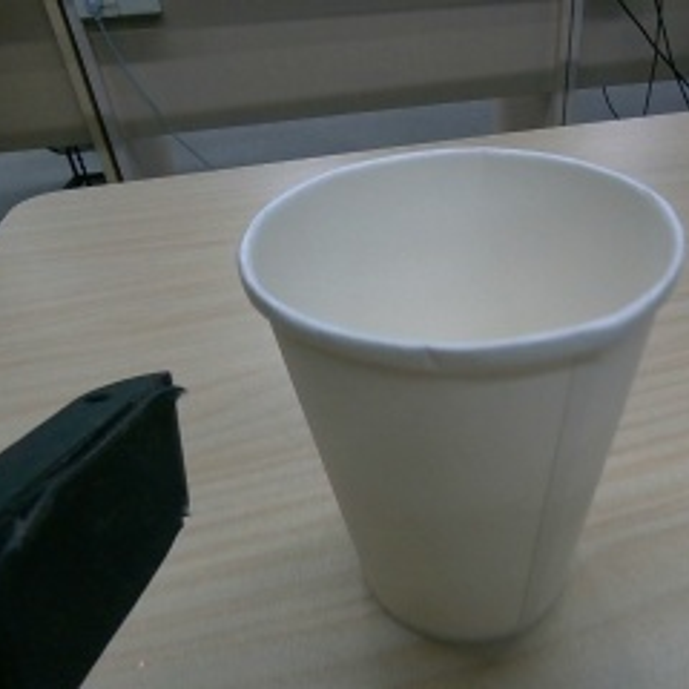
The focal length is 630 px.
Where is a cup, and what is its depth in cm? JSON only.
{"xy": [460, 388], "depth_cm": 8.6}
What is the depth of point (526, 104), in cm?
181.5
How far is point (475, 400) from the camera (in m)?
0.088
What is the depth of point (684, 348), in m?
0.223
